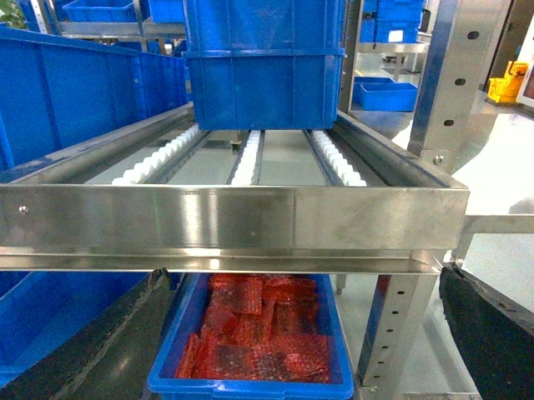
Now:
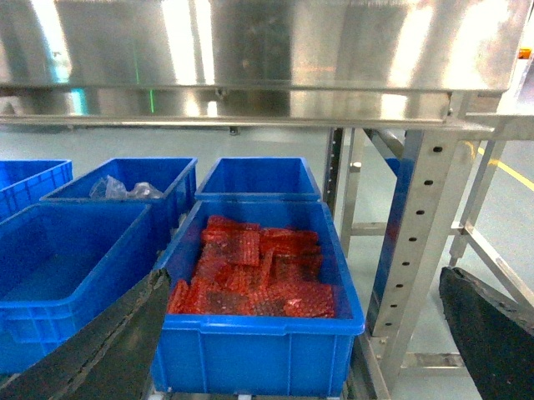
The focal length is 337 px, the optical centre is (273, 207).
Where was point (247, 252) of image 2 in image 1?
[251, 302]
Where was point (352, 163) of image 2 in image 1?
hidden
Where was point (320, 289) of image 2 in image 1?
[317, 342]
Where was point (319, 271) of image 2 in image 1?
[317, 317]
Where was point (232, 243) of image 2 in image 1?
[237, 291]
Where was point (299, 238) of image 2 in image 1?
[299, 286]
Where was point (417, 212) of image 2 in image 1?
[399, 292]
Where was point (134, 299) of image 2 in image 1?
on the gripper
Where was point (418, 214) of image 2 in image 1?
[400, 294]
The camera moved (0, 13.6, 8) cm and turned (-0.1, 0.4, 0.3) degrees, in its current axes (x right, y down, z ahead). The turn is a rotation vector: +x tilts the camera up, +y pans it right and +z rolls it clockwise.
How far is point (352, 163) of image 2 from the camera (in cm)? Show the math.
Same point in image 1: hidden, so can't triangulate
Depth ≈ 110.7 cm
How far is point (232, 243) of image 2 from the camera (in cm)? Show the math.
Same point in image 1: (237, 291)
Lens distortion: small
Without the rotation = (237, 291) rotated by (0.1, -0.4, -0.3) degrees = (235, 291)
Disparity in y = 291 − 243 = 48 px
Pixels from centre = 291 − 207 = 84 px
Depth = (focal length × move down − pixels from centre × move ahead) ÷ disparity = (337 × 13.6 − 84 × 8) ÷ 48 = (4583.2 − 672) ÷ 48 = 3911.2 ÷ 48 = 81.5 cm
